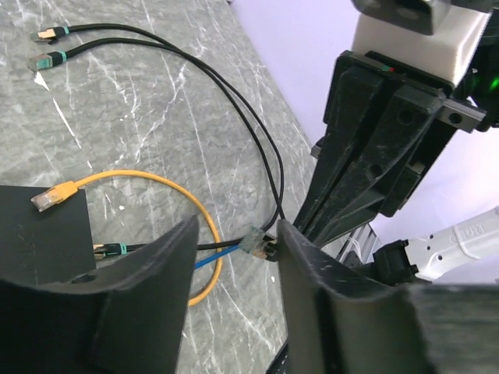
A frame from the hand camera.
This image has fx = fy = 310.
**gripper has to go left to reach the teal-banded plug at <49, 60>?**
Yes.

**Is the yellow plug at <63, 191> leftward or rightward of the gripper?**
Left.

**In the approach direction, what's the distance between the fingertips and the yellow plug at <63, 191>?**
Approximately 0.07 m.

